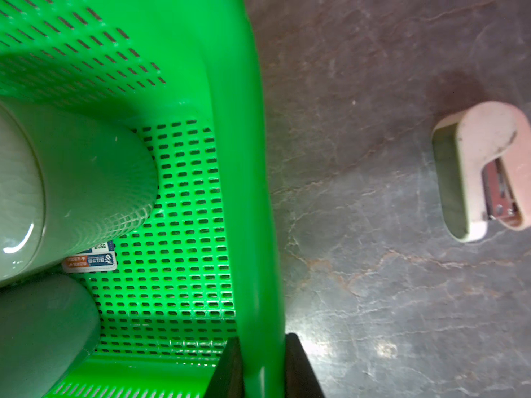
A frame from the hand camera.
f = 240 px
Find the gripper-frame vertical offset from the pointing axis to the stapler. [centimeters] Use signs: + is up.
4.5
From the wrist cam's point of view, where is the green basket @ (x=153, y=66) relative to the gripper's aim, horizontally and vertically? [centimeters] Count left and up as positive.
(5.8, 9.5)
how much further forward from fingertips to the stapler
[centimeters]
5.6
